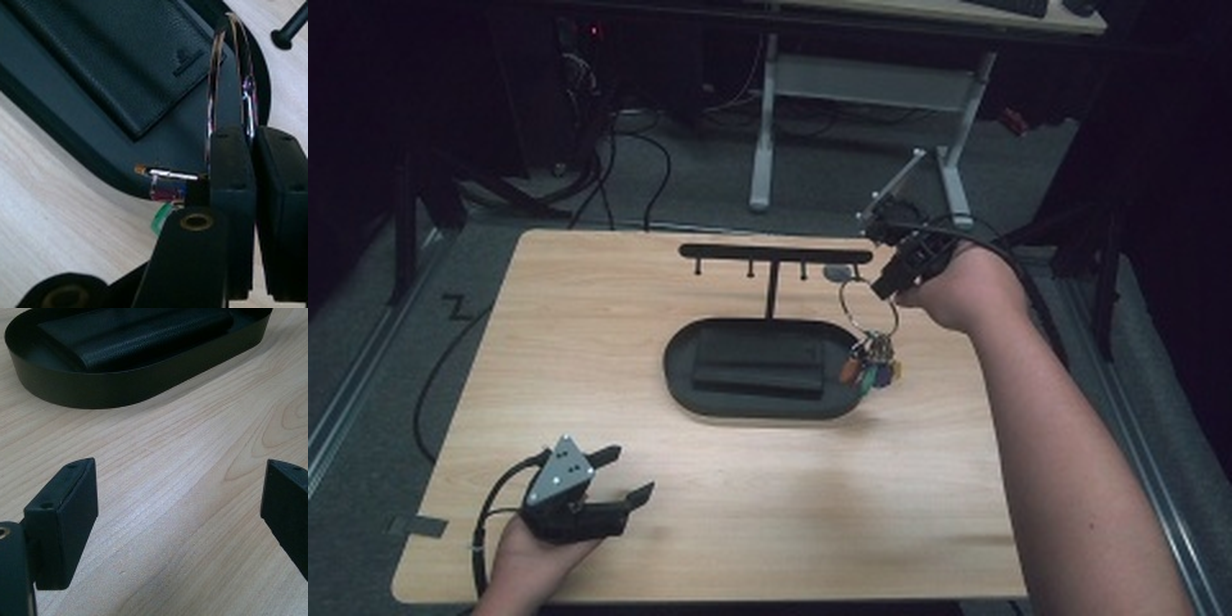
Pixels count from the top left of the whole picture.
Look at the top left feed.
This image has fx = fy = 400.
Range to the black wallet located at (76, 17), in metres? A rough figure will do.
The depth is 0.29 metres.
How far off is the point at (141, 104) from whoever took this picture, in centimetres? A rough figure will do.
The camera is 29 centimetres from the point at (141, 104).
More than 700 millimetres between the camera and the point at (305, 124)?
no
